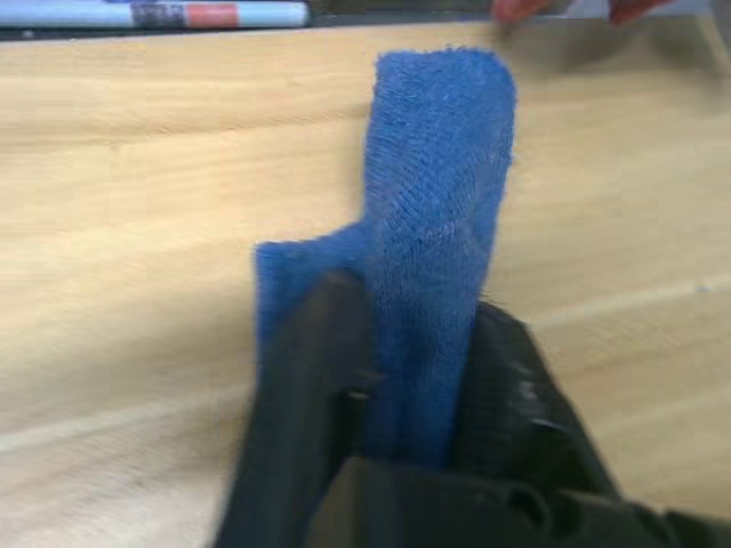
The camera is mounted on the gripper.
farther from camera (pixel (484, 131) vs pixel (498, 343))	pixel (484, 131)
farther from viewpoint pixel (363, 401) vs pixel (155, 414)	pixel (155, 414)
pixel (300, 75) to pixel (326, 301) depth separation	59 mm
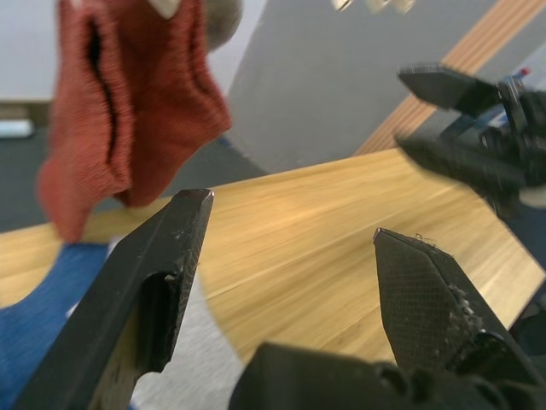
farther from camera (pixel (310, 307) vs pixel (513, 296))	pixel (513, 296)
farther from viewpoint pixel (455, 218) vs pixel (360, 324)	pixel (455, 218)
